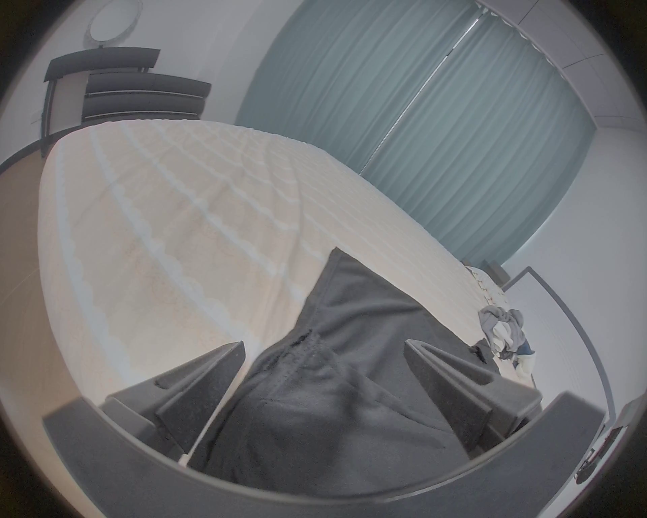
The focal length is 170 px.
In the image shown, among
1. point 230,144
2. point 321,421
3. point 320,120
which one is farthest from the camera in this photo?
point 320,120

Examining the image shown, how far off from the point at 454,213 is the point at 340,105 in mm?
1421

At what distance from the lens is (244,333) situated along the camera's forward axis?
12.5cm

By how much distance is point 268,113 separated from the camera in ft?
4.96

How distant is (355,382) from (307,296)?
9.8cm

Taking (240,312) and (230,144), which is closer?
(240,312)

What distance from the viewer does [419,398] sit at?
148mm

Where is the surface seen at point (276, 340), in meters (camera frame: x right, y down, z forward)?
(-0.039, 0.068, 0.136)

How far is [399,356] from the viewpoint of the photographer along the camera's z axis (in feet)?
0.59

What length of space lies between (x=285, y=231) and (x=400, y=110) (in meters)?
1.65

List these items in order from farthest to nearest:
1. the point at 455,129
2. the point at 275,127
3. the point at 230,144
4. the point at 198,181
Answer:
the point at 275,127 > the point at 455,129 > the point at 230,144 > the point at 198,181

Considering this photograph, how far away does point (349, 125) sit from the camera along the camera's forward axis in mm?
1321

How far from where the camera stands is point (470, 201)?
1224 mm

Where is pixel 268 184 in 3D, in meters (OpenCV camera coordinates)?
(-0.104, -0.142, 0.311)

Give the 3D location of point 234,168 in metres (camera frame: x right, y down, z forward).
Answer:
(-0.172, -0.177, 0.295)

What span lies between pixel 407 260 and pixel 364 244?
16.8 cm

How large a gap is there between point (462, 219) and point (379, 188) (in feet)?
2.73

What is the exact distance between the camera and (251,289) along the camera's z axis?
0.16 meters

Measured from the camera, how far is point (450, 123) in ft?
3.30

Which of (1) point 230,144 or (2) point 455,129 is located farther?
(2) point 455,129

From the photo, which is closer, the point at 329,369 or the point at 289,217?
the point at 329,369

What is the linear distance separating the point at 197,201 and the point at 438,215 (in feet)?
5.74

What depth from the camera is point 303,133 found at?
4.917 feet
